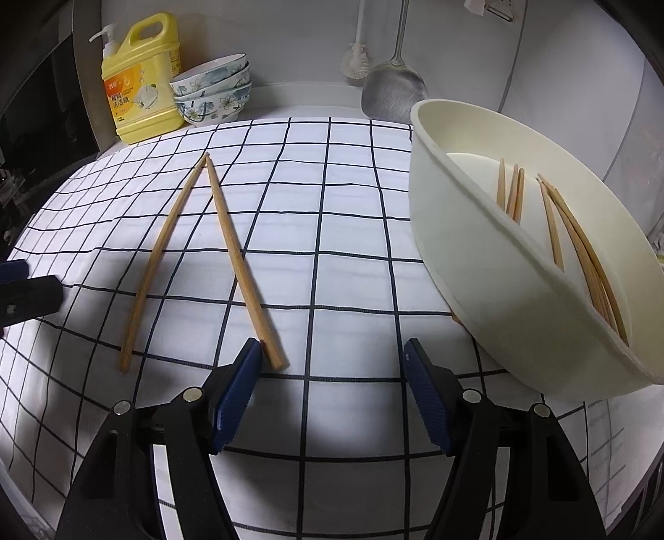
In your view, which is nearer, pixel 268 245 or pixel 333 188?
pixel 268 245

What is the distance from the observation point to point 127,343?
0.369 feet

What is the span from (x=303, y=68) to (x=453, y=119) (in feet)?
0.89

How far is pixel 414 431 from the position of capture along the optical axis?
0.10 metres

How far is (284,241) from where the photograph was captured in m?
0.17

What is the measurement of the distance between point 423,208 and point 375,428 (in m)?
0.12

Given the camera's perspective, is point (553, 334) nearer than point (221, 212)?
Yes

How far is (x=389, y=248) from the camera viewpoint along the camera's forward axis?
0.556 ft

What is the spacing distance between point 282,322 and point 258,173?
150 mm

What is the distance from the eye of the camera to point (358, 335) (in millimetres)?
130

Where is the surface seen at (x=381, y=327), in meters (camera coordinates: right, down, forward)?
(0.026, 0.030, 0.134)

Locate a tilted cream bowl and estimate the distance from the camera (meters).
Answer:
(478, 258), 0.093 meters

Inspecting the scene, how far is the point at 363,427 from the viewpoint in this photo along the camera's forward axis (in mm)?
101

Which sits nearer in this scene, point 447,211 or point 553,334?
point 553,334

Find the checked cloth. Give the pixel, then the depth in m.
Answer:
(332, 232), 0.175 m

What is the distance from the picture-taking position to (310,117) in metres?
0.27

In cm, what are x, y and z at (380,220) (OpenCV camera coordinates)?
(3.5, -3.6, 18.5)

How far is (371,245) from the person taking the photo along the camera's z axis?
0.17 m
